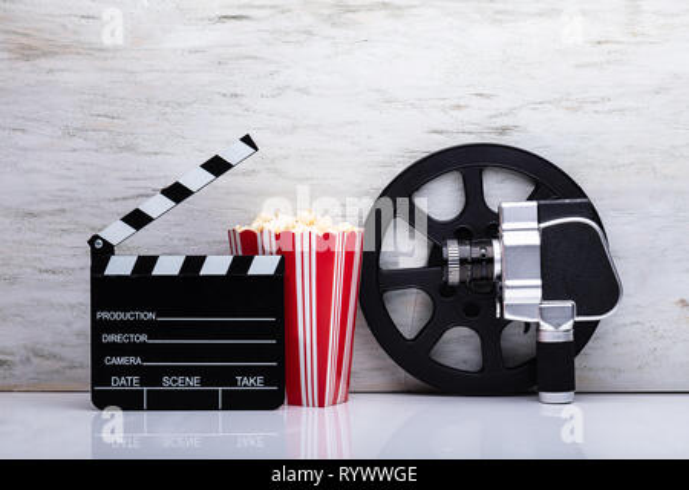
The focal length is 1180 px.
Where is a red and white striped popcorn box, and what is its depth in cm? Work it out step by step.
Position in the image: (314, 307)
Endpoints: (302, 231), (328, 405)
Apparent size = √((328 − 302)² + (405 − 231)²) = 176 px
Actual size ≈ 17.6 cm
Depth = focal length × actual size / apparent size = 1180 × 17.6 / 176 = 118.0 cm
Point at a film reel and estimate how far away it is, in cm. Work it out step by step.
Position in the image: (434, 282)
Endpoints: (440, 389), (470, 144)
Apparent size = √((470 − 440)² + (389 − 144)²) = 247 px
Actual size ≈ 26.6 cm
Depth = focal length × actual size / apparent size = 1180 × 26.6 / 247 = 127.1 cm
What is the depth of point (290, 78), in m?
1.31
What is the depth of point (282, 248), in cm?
118.7
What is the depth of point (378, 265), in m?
1.28
